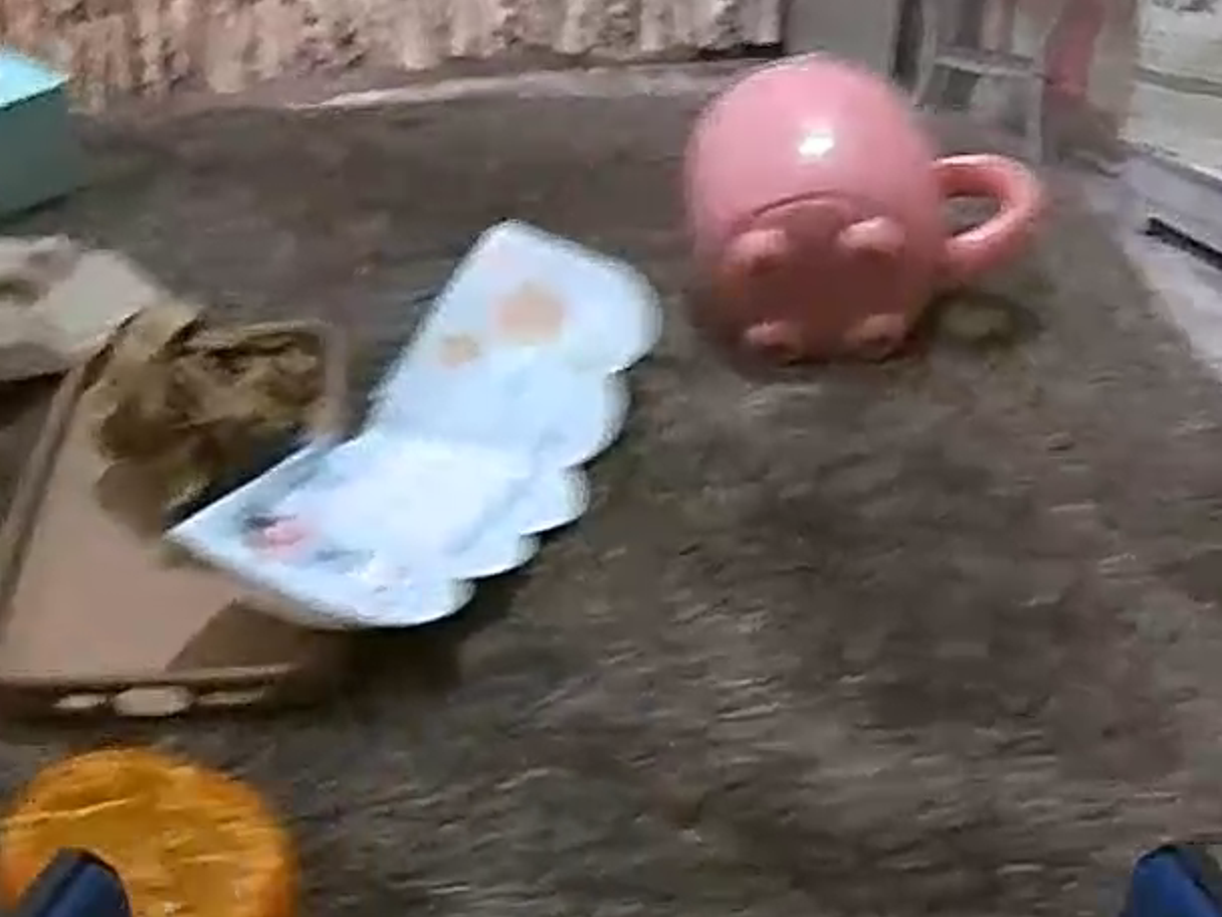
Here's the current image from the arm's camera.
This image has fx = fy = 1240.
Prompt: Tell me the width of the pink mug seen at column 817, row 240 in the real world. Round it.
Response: 4 inches

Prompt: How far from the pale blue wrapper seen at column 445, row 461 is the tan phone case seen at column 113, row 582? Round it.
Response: 3 inches

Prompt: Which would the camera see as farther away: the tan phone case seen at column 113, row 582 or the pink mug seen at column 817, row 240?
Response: the pink mug

